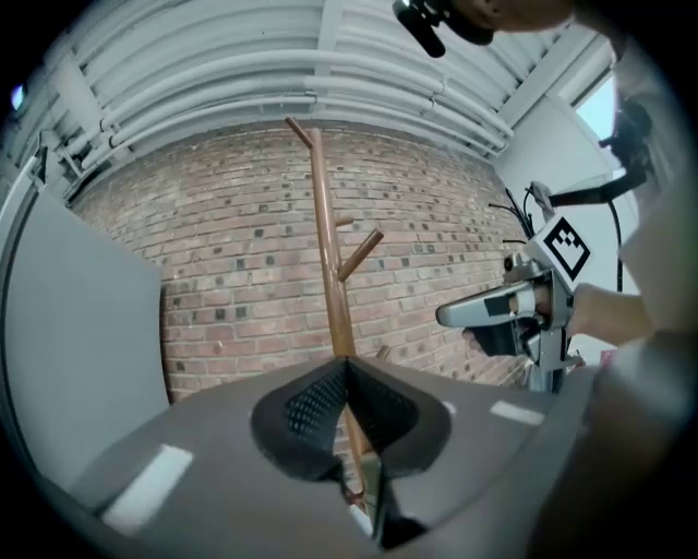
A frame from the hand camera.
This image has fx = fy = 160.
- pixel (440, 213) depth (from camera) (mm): 814
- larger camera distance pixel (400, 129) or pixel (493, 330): pixel (400, 129)
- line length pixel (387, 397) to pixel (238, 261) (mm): 643
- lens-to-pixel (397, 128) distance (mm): 1012
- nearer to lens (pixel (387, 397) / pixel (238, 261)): pixel (387, 397)
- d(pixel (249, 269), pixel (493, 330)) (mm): 660
